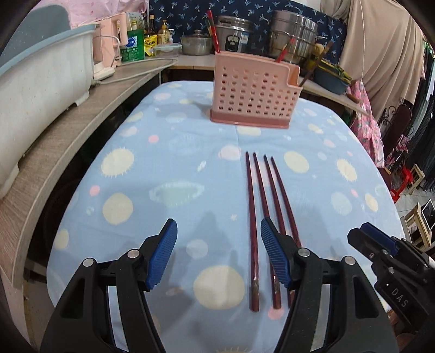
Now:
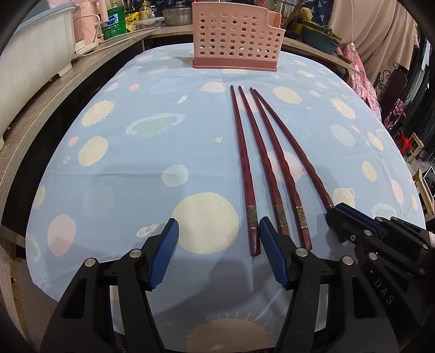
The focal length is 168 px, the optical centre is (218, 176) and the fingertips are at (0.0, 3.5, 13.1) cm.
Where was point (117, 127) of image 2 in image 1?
[139, 186]
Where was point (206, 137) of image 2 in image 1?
[223, 214]
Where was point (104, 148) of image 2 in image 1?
[129, 209]
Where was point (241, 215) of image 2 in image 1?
[247, 284]
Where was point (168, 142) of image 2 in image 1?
[190, 215]
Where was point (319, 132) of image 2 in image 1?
[320, 204]
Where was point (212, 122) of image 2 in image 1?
[228, 197]
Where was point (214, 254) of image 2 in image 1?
[221, 311]
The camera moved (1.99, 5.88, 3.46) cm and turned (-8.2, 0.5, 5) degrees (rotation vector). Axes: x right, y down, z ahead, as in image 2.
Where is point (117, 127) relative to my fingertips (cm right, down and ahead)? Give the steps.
Same point in image 1: (139, 186)
Lens distortion: too large to triangulate
Estimated depth ≈ 18.3 cm
Right of the camera ≈ -13.1 cm
Down from the camera ≈ -6.3 cm
Offset = (right, down, depth) − fingertips = (-13.1, -6.3, 18.3) − (0.0, 3.5, 13.1) = (-13.1, -9.8, 5.2) cm
Between the fingers? no
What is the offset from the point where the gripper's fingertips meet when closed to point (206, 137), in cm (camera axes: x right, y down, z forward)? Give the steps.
Same point in image 1: (223, 214)
Lens distortion: small
Without the rotation = (223, 214) rotated by (8.2, -0.5, -5) degrees = (224, 189)
Parallax in y = 189 − 137 = 52 px
Pixels from centre = 189 − 176 = 13 px
Depth = (focal length × move down − pixels from centre × move ahead) ÷ parallax = (168 × 5.88 − 13 × 3.46) ÷ 52 = (987.84 − 44.98) ÷ 52 = 942.86 ÷ 52 = 18.1 cm
Right of the camera = (x − centre x) × depth ÷ focal length = (206 − 218) × 18.1 ÷ 168 = -1.3 cm
Down from the camera = (y − centre y) × depth ÷ focal length = (137 − 176) × 18.1 ÷ 168 = -4.2 cm
Offset = (right, down, depth) − fingertips = (-1.3, -4.2, 18.1) − (0.0, 3.5, 13.1) = (-1.3, -7.7, 5.0) cm
Between the fingers? no
